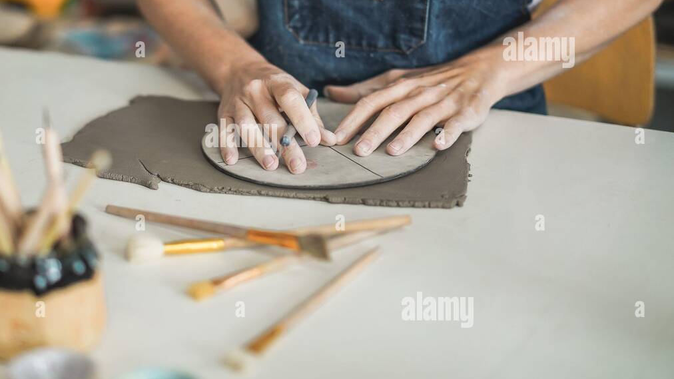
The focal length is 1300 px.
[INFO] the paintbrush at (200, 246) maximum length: 223 mm
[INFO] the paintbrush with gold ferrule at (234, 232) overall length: 177 mm
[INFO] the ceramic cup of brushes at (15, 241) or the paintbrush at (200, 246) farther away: The paintbrush
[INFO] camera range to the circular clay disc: 1168 mm
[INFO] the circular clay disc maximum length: 199 mm
